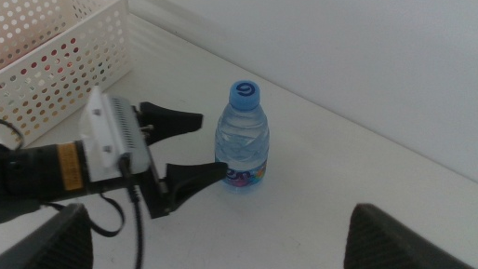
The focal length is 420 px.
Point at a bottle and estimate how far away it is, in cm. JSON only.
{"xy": [243, 138], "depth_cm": 45.8}
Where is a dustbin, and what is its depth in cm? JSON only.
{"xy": [19, 40], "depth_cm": 68.1}
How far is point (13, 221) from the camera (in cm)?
52.6
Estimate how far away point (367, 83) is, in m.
0.57
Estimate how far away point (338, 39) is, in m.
0.55
